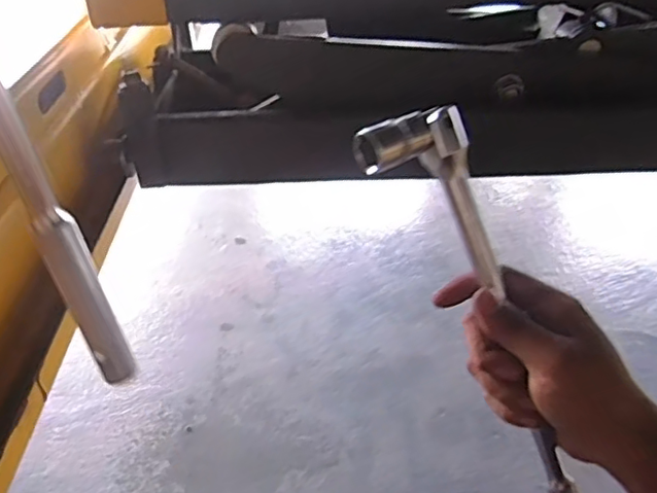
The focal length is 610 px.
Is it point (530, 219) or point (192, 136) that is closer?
point (192, 136)

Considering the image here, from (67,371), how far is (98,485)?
0.322 meters

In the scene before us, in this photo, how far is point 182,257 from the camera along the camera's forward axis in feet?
5.415

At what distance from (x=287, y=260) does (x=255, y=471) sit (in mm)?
670

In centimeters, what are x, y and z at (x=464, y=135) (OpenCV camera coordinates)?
(8.0, -6.6, 37.9)

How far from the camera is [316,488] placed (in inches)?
42.67

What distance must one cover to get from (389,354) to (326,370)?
0.148m

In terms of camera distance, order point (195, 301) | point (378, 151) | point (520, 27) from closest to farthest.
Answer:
point (378, 151) < point (520, 27) < point (195, 301)

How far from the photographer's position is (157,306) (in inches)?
57.98

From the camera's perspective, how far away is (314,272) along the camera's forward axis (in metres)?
1.614

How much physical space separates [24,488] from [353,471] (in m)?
0.611

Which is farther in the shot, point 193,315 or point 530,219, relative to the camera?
point 530,219

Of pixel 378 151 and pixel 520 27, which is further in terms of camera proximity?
pixel 520 27

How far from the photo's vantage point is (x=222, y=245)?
171.4cm

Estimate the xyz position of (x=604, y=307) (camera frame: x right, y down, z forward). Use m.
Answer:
(0.624, 0.142, 1.446)

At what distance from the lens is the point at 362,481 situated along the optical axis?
43.26 inches

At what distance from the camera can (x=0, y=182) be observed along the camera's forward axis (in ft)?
1.651

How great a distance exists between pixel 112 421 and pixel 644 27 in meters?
1.092

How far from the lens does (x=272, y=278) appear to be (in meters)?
1.594

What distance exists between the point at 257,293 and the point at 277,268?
11.8cm

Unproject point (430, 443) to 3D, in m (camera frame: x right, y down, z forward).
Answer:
(0.196, 0.382, 1.175)

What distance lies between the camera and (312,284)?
1.574m

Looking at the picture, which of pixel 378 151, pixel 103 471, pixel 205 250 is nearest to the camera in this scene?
pixel 378 151
